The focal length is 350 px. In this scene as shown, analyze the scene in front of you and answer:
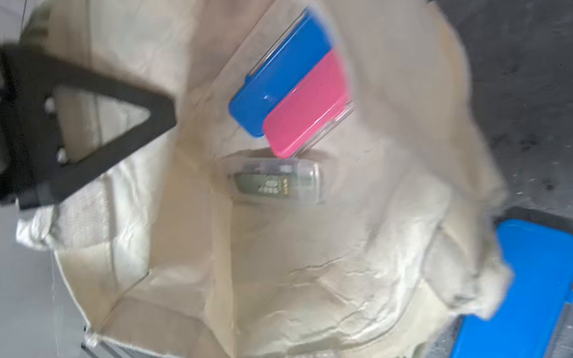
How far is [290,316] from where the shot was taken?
237mm

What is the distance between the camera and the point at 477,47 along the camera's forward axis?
31.4cm

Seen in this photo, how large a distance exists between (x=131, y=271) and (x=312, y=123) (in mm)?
146

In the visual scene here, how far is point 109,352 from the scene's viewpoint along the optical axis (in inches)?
21.78

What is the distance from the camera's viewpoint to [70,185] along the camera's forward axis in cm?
17.5

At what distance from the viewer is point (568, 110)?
270mm

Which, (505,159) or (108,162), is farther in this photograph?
(505,159)

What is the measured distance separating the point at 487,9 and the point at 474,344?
255 mm

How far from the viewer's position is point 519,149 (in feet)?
0.927

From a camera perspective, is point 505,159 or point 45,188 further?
point 505,159

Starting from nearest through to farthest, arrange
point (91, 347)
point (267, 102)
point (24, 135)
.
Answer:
1. point (24, 135)
2. point (267, 102)
3. point (91, 347)

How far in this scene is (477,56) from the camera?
31.3 centimetres

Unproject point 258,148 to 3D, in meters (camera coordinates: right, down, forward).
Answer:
(-0.023, -0.022, 0.281)

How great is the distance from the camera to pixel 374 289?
0.218 m

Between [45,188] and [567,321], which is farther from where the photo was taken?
[567,321]

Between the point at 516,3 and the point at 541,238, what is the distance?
177 mm

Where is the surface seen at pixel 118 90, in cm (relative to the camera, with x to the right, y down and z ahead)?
(-8.8, -4.2, 18.2)

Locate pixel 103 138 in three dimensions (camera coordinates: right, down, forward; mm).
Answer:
(-98, -20, 185)

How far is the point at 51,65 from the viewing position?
0.165 metres

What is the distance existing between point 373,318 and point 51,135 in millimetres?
201

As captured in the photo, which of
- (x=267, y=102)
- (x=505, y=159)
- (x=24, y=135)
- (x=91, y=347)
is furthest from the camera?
(x=91, y=347)

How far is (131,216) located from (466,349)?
25.8cm

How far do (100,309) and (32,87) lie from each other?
0.124m
